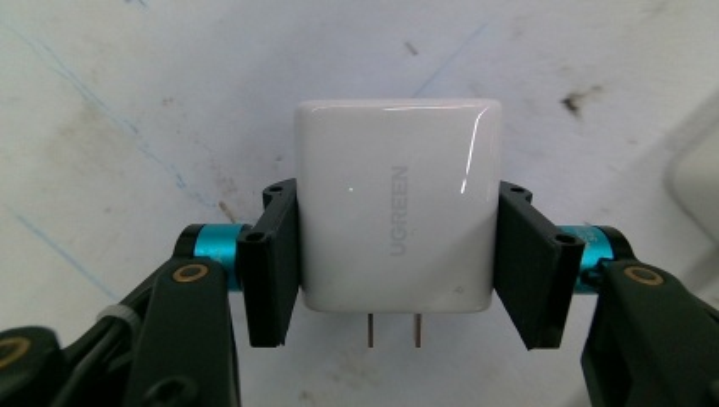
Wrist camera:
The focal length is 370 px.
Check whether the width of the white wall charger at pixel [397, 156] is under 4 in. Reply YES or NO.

YES

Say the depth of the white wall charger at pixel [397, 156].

approximately 8.4 cm

